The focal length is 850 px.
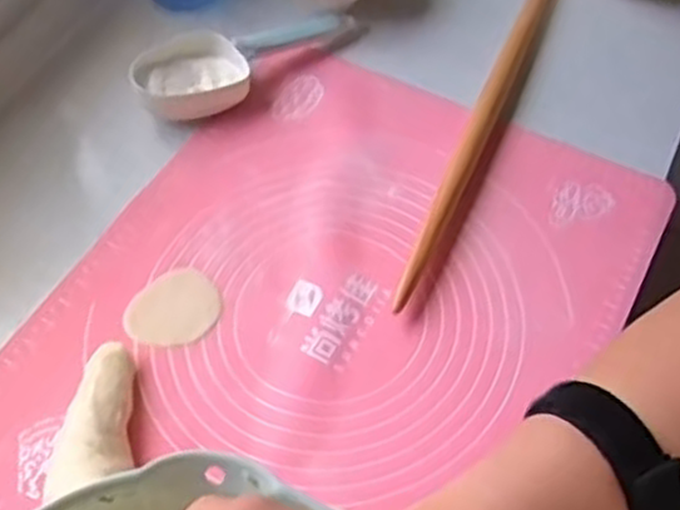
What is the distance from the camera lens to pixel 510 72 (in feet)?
2.587

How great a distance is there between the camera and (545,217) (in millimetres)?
707

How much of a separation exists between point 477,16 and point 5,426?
0.608 metres

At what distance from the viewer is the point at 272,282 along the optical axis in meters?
0.679

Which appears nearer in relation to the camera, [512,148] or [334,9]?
[512,148]

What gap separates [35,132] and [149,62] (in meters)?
0.145

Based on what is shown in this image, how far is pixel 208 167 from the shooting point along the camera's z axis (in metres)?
0.746

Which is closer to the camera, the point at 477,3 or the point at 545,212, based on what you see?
the point at 545,212

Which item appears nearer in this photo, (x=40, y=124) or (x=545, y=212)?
(x=545, y=212)

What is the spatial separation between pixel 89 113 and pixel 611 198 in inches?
21.84

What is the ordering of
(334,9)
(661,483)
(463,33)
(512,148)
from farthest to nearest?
(463,33), (334,9), (512,148), (661,483)

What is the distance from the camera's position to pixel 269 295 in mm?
669

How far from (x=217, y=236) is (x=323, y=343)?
5.65 inches

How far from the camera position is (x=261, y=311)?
66.0cm

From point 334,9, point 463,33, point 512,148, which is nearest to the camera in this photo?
point 512,148

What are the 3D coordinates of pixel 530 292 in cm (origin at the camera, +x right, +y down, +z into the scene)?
(15.1, 2.9, 66.6)

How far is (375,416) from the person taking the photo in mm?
607

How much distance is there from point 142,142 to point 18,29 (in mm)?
163

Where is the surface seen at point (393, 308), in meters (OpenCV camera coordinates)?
(0.042, 0.041, 0.650)

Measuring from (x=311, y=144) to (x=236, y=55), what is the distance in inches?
4.38

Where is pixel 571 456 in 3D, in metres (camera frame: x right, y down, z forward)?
(0.082, 0.071, 0.298)

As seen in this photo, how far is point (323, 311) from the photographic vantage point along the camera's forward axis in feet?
2.139

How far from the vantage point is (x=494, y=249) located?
68.8 cm
